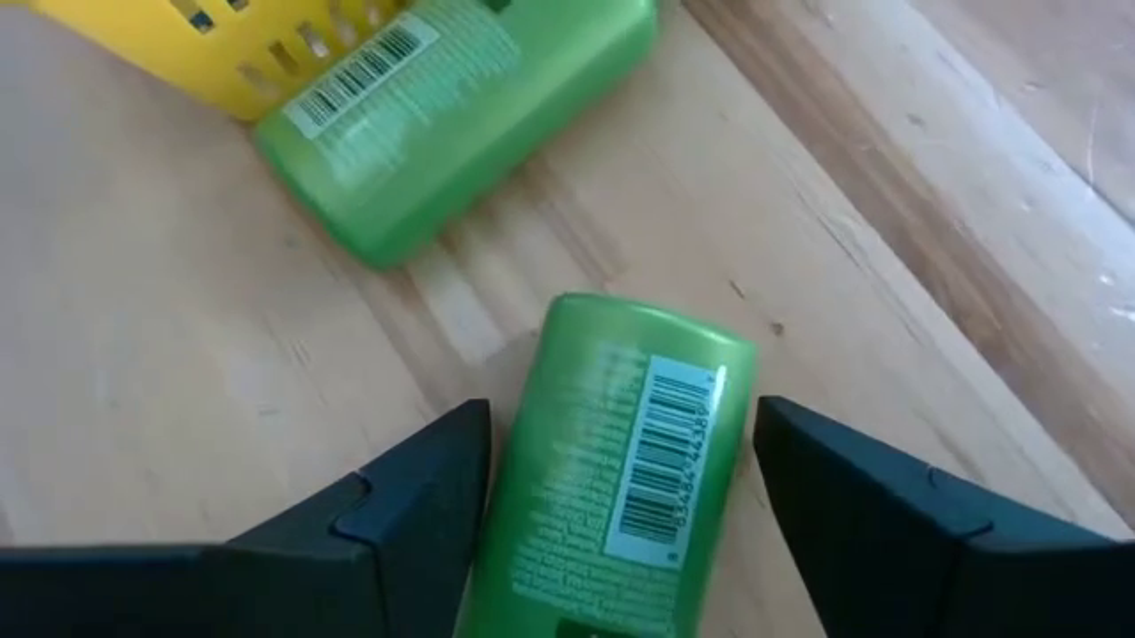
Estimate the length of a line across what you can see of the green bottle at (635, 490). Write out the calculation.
Physical size ≈ 3.6 cm
Opposite edges: (505, 459), (723, 511)
Size in the image = √((723 − 505)² + (511 − 459)²) = 224 px
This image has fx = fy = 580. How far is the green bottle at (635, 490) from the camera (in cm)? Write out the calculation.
Depth = focal length × physical size ÷ size in the image = 580 × 3.6 ÷ 224 = 9.3 cm
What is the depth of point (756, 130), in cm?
12.8
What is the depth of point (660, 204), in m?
0.124
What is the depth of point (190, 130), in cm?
13.3
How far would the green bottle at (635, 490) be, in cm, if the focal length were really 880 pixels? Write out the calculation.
Depth = focal length × physical size ÷ size in the image = 880 × 3.6 ÷ 224 = 14.1 cm
